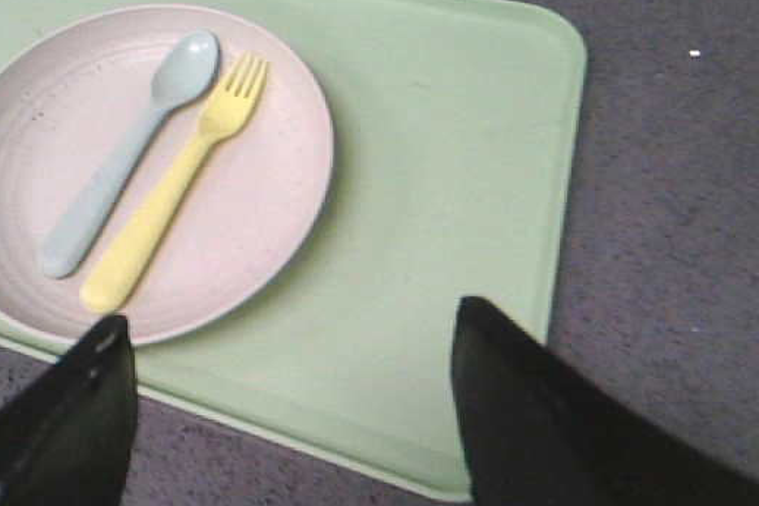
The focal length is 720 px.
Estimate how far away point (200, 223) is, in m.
0.365
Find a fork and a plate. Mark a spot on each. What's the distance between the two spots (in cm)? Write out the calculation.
Fork: pixel (122, 266), depth ≈ 34.6 cm
Plate: pixel (50, 116), depth ≈ 40.4 cm
Gap in the image plane ≈ 9.2 cm
Depth gap = 40.4 − 34.6 = 5.8 cm
Straight-line distance = √(gap in the image plane² + depth gap²) = √(9.2² + 5.8²) = 10.9 cm
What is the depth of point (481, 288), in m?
0.334
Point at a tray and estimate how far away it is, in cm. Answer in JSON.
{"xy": [452, 90], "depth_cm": 39.5}
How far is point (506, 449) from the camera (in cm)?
9.3
